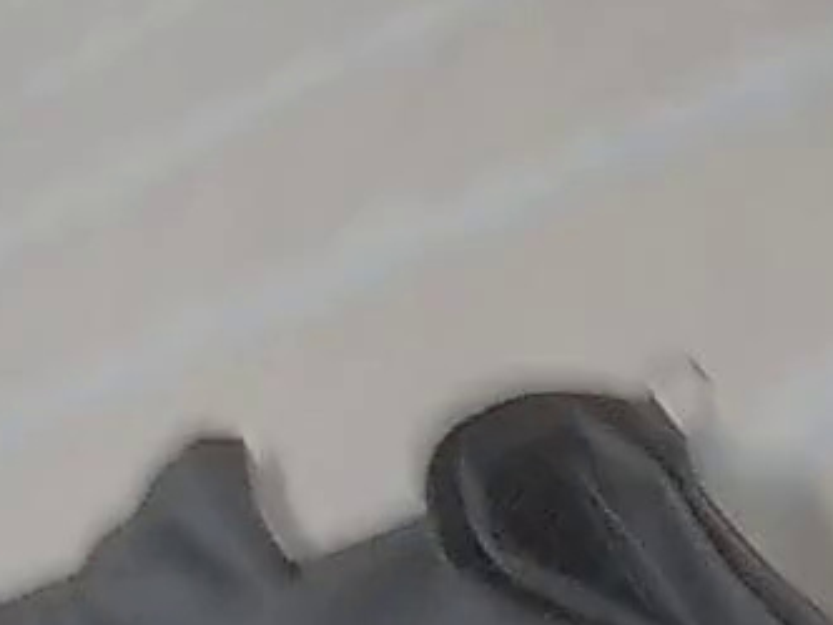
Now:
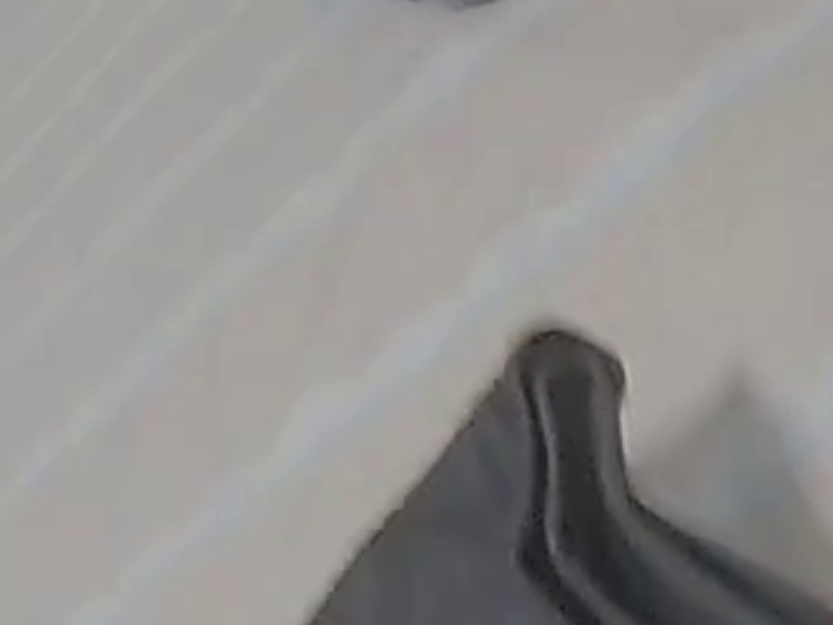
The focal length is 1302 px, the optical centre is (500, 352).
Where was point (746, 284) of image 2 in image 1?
out of view
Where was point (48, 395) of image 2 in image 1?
[81, 138]
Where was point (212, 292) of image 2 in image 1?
[283, 84]
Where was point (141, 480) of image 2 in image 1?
[176, 250]
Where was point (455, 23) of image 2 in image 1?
out of view
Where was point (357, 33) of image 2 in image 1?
out of view
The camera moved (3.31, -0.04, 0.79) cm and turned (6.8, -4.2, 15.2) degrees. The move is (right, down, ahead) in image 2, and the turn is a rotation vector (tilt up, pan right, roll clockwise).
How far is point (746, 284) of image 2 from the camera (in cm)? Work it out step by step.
Match in image 1: out of view, so can't triangulate
Depth by eye ~ 21.4 cm
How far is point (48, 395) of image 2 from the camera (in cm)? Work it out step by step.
Match in image 1: (81, 138)
Lens distortion: too large to triangulate
Depth by eye ~ 38.9 cm
